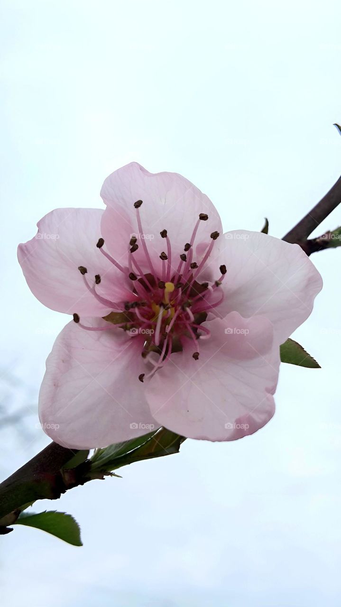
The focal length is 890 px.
What's the depth of the small green leaflet at x=53, y=525 in this frame, in cm? Leave out the unit.
Answer:
11.8
What's the distance to the point at x=46, y=244 from the camera position, in cm? Leave out the unit.
Answer:
11.5
what depth is the pink flower at
Report lengths in cm. Leave out the unit.
Answer:
11.4
Guess how far the stamen at x=141, y=237 is from the lens. Report lengths in cm. Leave out the unit.
Answer:
11.7
Give me the depth of the leaf on branch at x=136, y=450. Report lengths in cm. Leave out the unit.
Answer:
10.8
depth of the pale pink petal at x=220, y=382
Report lengths in cm. Leave out the unit.
Answer:
10.9
Say whether the point at x=98, y=367 is located less than 8 cm from the camera that shot this.
Answer:
No
The point at x=214, y=308 closer than 8.9 cm to the lens?
Answer:
No
